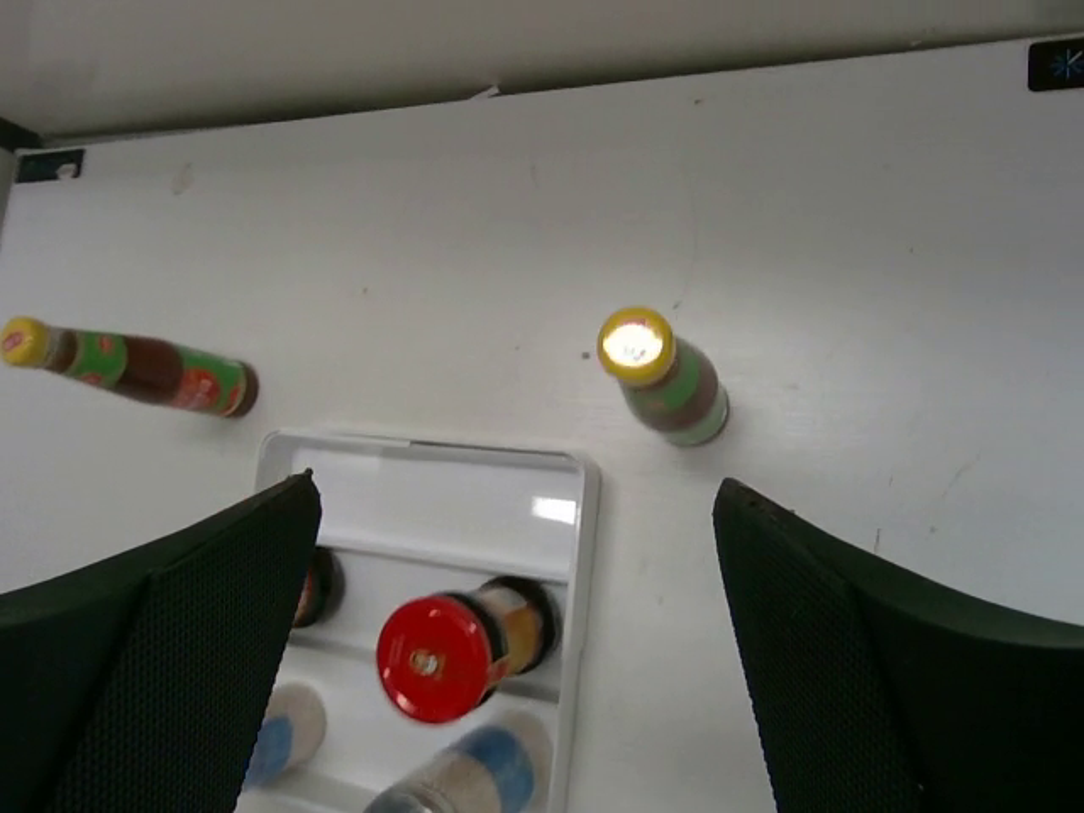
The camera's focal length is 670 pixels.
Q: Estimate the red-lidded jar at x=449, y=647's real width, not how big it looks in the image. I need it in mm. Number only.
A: 59
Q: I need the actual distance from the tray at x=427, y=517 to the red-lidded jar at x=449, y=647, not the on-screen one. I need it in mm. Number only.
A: 173
